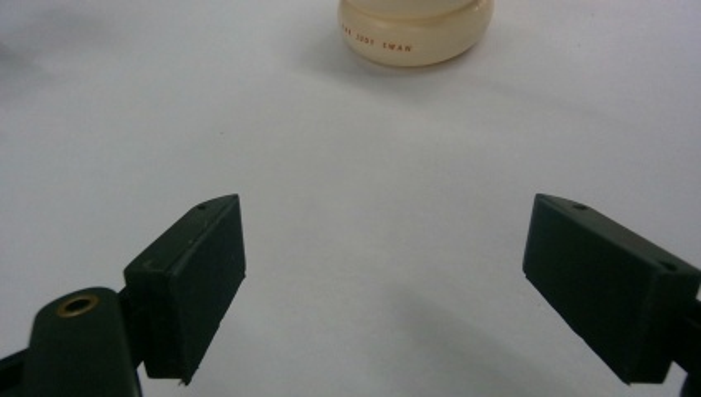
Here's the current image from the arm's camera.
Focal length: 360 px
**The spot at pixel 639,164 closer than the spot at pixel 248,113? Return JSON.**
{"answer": true}

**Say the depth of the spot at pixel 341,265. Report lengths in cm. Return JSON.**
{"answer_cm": 16.2}

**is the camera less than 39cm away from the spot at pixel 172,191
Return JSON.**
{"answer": true}

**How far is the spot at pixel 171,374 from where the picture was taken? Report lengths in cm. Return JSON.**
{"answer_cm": 6.8}

